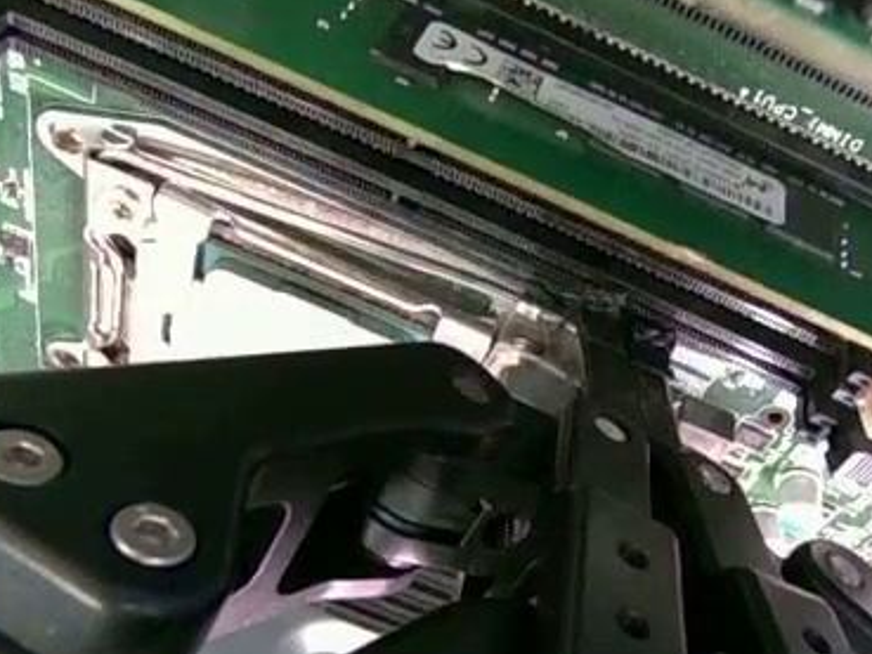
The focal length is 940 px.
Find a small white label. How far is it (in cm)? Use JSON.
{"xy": [634, 135], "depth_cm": 11.1}
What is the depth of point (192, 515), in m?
0.076
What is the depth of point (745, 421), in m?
0.164
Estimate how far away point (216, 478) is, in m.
0.080
